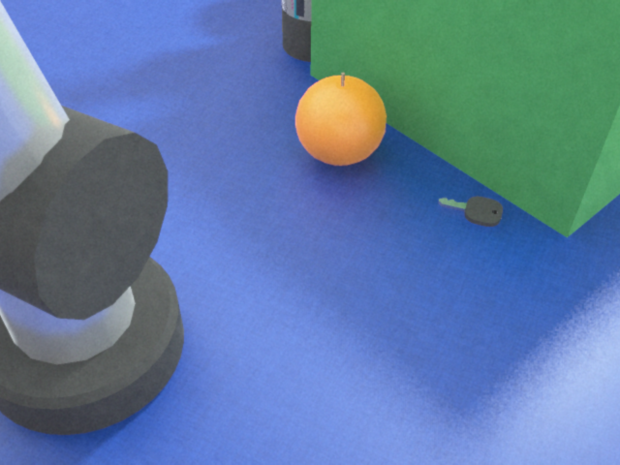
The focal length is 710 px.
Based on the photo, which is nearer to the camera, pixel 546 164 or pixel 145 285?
pixel 145 285

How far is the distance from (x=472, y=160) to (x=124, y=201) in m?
0.287

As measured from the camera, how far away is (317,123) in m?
0.493

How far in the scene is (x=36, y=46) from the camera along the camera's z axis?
64.4cm

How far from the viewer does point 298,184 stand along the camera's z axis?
51.7 centimetres

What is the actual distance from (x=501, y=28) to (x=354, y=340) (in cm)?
21.2

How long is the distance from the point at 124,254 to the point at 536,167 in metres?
0.283

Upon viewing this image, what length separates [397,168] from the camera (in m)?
0.530

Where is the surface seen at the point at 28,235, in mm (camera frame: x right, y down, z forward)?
(-109, 1, 271)

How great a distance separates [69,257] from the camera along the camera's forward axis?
29.1 cm

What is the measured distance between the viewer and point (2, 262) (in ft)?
0.927

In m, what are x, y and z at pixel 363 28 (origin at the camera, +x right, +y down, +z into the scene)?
(0.041, -0.154, 0.534)

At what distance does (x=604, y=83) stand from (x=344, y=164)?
183 mm

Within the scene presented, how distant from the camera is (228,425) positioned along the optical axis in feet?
1.252

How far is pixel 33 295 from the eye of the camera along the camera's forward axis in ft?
0.937

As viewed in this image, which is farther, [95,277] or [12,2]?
[12,2]

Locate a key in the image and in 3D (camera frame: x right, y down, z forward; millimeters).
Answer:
(478,210), at (117, -15, 494)

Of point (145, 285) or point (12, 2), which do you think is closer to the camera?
point (145, 285)
